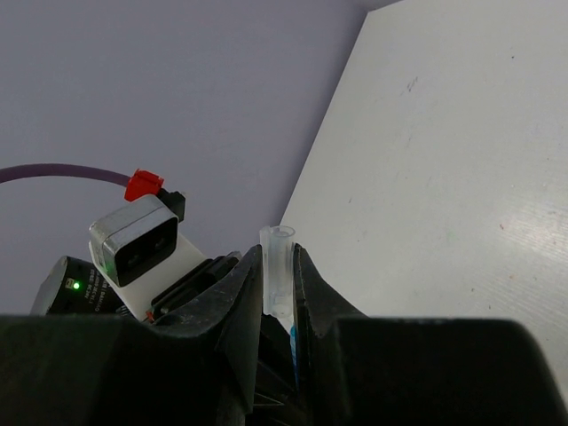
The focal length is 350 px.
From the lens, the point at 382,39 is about 68.4 centimetres away.
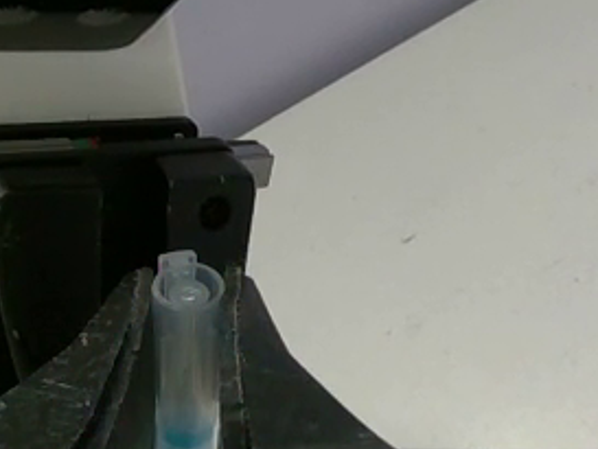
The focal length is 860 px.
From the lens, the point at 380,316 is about 61.7 centimetres away.
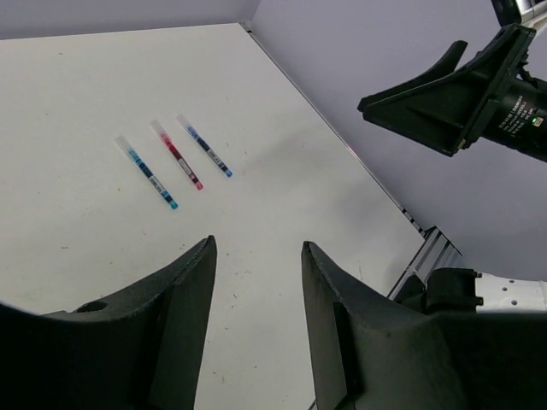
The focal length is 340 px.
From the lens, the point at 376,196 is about 75.8 centimetres away.
